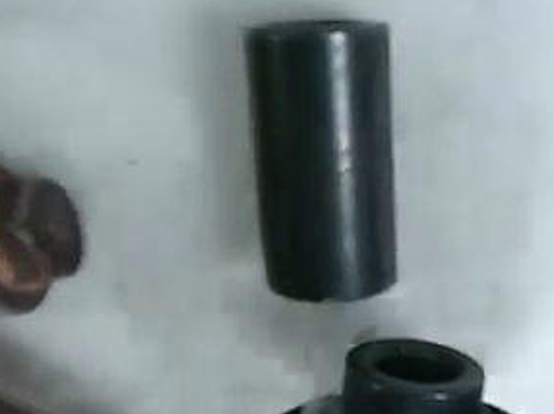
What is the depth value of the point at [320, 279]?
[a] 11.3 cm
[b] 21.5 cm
a
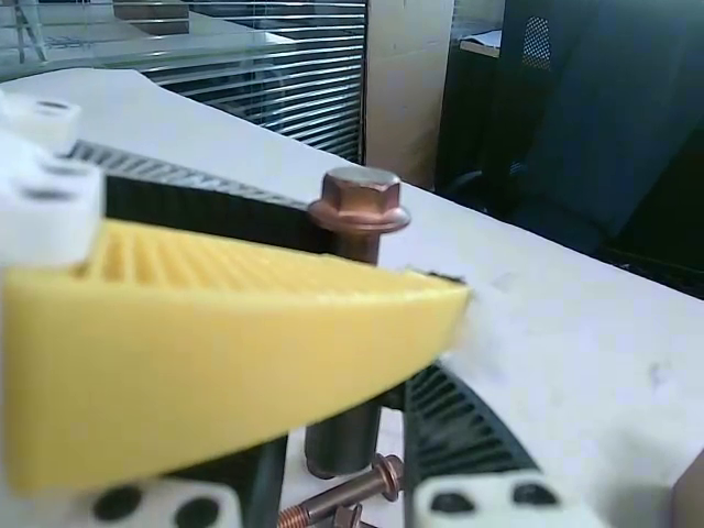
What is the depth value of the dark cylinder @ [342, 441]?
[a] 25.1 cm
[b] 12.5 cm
b
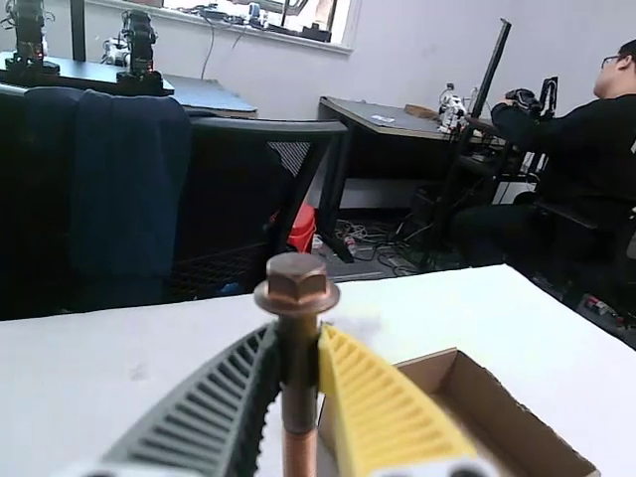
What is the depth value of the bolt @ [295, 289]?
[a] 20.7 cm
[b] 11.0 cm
b
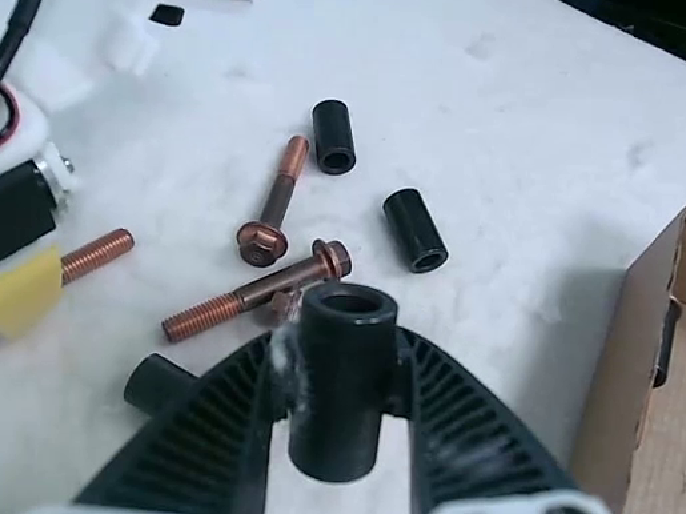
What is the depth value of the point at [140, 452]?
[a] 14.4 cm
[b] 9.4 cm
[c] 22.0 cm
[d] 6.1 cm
b
